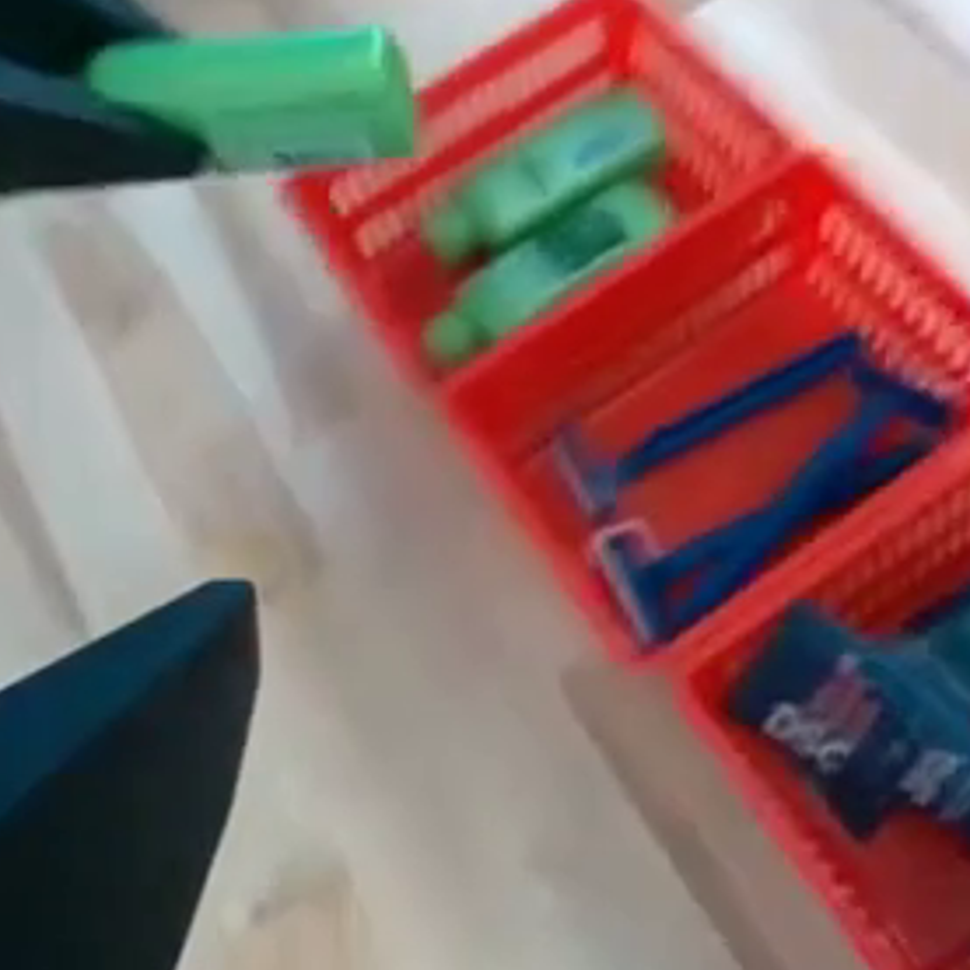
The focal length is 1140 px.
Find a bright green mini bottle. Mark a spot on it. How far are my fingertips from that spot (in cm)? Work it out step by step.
Where the fingertips would meet: at (656, 641), depth: about 10.9 cm
Bright green mini bottle: at (292, 99), depth: about 26.6 cm
Forward = object depth - fingertip depth = 26.6 - 10.9 = 15.7 cm
Right of the fingertips: about -7.0 cm
Down from the fingertips: about -9.9 cm
Straight-line distance = sqrt(forward^2 + right^2 + down^2) = sqrt(15.7^2 + (-7.0)^2 + (-9.9)^2) = 19.8 cm
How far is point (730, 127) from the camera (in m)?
0.41
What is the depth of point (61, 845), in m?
0.07
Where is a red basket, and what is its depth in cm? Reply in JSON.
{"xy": [968, 929], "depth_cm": 32.1}
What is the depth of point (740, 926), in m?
0.34
